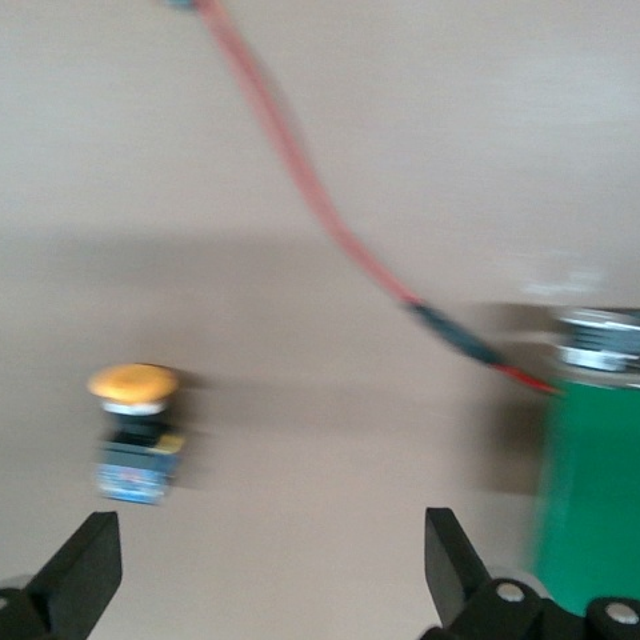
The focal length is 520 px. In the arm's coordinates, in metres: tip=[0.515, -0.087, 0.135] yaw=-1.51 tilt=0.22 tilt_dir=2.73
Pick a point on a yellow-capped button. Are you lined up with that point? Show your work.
Yellow-capped button: pixel (124, 383)
Where the gripper would land: (314, 364)
Gap right in the picture ≈ -0.104 m
Gap up in the picture ≈ -0.003 m
Picture right, in the arm's axes = (cos(yaw), sin(yaw)) = (cos(-1.51), sin(-1.51)) = (0.061, -0.998)
Picture up, in the arm's axes = (-sin(yaw), cos(yaw)) = (0.998, 0.061)
Move = gap right * picture right + gap up * picture up = -0.104 * (0.061, -0.998) + (-0.003) * (0.998, 0.061) = (-0.009, 0.104) m
Target = tip + move = (0.515, -0.087) + (-0.009, 0.104) = (0.506, 0.017) m
Length of the move = sqrt((-0.009)^2 + 0.104^2) = 0.104 m
Lined up (within 0.02 m)? 0.104 >= 0.02, so no
